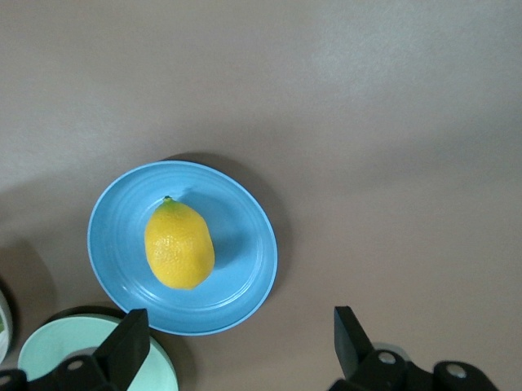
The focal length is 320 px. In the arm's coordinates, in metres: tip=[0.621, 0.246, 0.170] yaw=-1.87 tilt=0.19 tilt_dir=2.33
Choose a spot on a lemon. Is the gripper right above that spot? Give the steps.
Lemon: at (178, 242)
Where the gripper would land: (264, 216)
Offset right in the image ~ -0.074 m
Offset up in the image ~ -0.012 m
Image right, in the arm's axes = (cos(yaw), sin(yaw)) = (cos(-1.87), sin(-1.87)) = (-0.295, -0.956)
Image up, in the arm's axes = (-sin(yaw), cos(yaw)) = (0.956, -0.295)
Move = offset right * image right + offset up * image up = -0.074 * (-0.295, -0.956) + (-0.012) * (0.956, -0.295) = (0.010, 0.074) m
New position = tip + move = (0.621, 0.246) + (0.010, 0.074) = (0.631, 0.320) m
Distance to move = sqrt(0.010**2 + 0.074**2) = 0.075 m
Lined up (within 0.02 m)? 0.075 >= 0.02, so no
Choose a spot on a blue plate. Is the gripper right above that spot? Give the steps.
Blue plate: at (238, 285)
Where the gripper would land: (264, 216)
Offset right in the image ~ -0.030 m
Offset up in the image ~ -0.086 m
Image right, in the arm's axes = (cos(yaw), sin(yaw)) = (cos(-1.87), sin(-1.87)) = (-0.295, -0.956)
Image up, in the arm's axes = (-sin(yaw), cos(yaw)) = (0.956, -0.295)
Move = offset right * image right + offset up * image up = -0.030 * (-0.295, -0.956) + (-0.086) * (0.956, -0.295) = (-0.073, 0.054) m
New position = tip + move = (0.621, 0.246) + (-0.073, 0.054) = (0.548, 0.300) m
Distance to move = sqrt((-0.073)**2 + 0.054**2) = 0.091 m
Lined up (within 0.02 m)? 0.091 >= 0.02, so no
